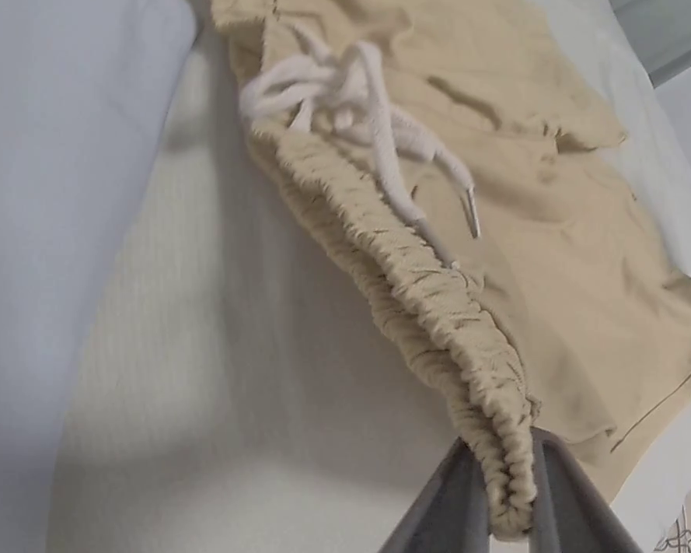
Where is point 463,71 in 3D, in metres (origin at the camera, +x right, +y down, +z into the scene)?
(0.065, -0.123, 0.216)

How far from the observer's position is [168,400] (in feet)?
0.408

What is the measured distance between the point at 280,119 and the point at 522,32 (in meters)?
0.321

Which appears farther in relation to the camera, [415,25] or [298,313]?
[415,25]

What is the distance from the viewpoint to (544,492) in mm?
64

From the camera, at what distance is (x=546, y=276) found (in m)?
0.218

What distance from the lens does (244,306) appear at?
14.6 cm

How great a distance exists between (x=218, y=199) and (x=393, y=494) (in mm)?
126

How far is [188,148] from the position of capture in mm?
154

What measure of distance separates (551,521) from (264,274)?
0.121 meters

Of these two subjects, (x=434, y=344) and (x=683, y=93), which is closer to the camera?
(x=434, y=344)

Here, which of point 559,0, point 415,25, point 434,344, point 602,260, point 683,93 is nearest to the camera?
point 434,344

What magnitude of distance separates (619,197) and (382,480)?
0.347 metres

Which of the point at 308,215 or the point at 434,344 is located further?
the point at 308,215

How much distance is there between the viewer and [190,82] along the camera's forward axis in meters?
0.159

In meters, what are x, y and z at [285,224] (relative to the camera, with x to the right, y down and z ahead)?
(-0.024, -0.020, 0.164)

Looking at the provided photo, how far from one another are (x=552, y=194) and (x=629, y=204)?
17.9 cm

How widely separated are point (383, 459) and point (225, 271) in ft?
0.290

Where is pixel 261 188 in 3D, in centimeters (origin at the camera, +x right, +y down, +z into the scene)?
(-3.4, -3.4, 16.4)

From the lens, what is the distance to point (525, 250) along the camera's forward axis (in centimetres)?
21.5

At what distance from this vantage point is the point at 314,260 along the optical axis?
0.165 metres

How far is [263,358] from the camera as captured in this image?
0.143m

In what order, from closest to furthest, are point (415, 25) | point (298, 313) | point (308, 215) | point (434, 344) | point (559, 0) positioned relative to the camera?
point (434, 344) → point (308, 215) → point (298, 313) → point (415, 25) → point (559, 0)
